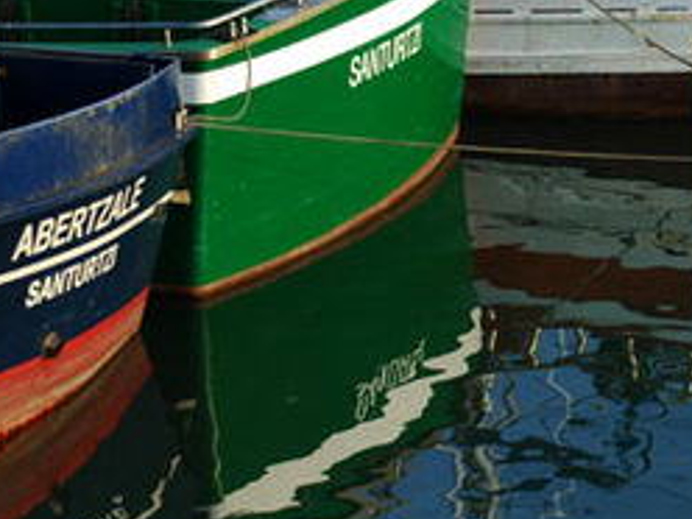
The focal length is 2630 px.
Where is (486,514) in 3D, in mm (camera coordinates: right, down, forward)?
(692, 1256, 12914)

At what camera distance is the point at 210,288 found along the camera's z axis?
15.8 metres

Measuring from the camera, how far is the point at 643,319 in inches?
620

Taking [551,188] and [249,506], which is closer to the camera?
[249,506]

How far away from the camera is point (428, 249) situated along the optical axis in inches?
676

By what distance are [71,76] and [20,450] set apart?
2.14m

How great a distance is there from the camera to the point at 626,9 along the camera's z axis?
19094mm

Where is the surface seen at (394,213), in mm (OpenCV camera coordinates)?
(329, -310, 17723)

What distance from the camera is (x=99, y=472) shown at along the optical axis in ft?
45.0

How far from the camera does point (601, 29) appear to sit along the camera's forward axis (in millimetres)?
19185

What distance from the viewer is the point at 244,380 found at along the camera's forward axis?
49.0 ft

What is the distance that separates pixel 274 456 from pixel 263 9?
3.22 m

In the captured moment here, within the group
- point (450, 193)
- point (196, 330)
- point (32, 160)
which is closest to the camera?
point (32, 160)

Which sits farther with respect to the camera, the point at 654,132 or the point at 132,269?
the point at 654,132

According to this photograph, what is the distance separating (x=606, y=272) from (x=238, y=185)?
258 centimetres

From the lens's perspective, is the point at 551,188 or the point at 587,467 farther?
the point at 551,188

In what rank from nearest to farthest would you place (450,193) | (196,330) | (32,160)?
(32,160), (196,330), (450,193)

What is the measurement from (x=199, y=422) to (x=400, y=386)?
1.20 m

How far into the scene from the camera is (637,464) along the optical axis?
1343 centimetres

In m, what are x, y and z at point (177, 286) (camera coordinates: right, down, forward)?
(-1.00, 0.16, 15.79)

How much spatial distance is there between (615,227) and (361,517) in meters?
5.13

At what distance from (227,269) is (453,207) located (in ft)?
8.61

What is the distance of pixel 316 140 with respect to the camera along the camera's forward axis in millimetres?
16222
